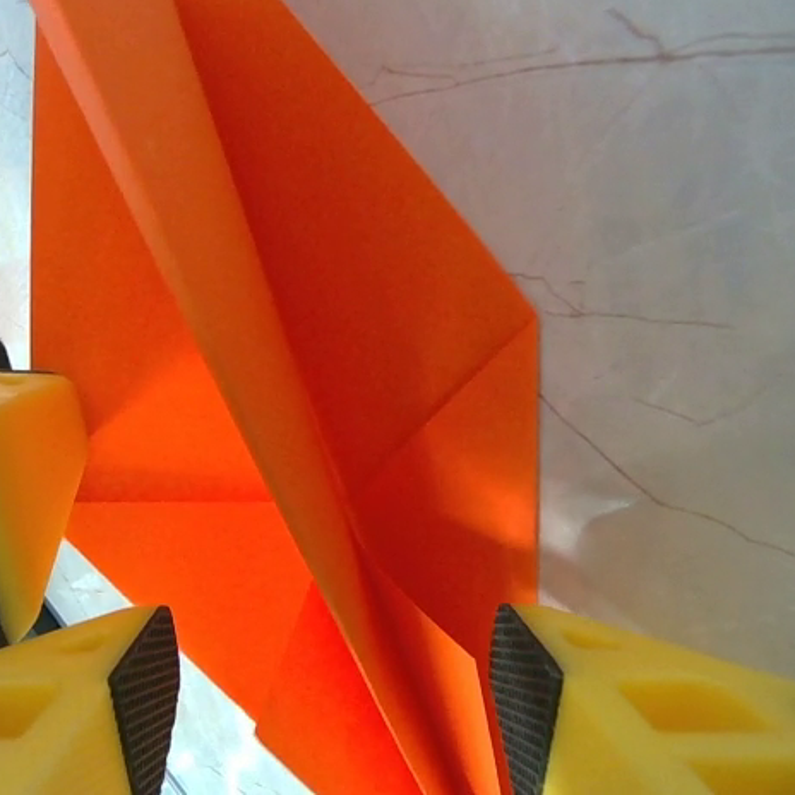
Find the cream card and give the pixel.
I can't spot any cream card.
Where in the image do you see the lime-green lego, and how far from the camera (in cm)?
I can't spot any lime-green lego.
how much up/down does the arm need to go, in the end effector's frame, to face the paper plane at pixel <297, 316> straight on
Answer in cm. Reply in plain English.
The up/down move of the end effector in its own frame that lines it up with the paper plane at pixel <297, 316> is 3.5 cm up.
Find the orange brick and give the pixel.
I don't see any orange brick in this image.
